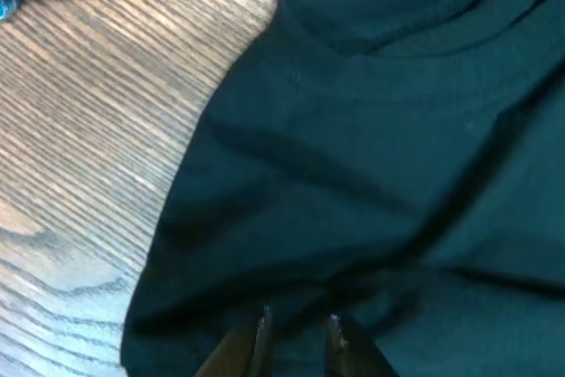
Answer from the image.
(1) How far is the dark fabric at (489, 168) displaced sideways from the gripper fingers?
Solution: right by 8 centimeters
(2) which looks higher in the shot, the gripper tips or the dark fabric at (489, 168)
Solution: the dark fabric at (489, 168)
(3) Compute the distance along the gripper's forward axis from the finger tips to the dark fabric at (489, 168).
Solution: roughly 11 centimeters
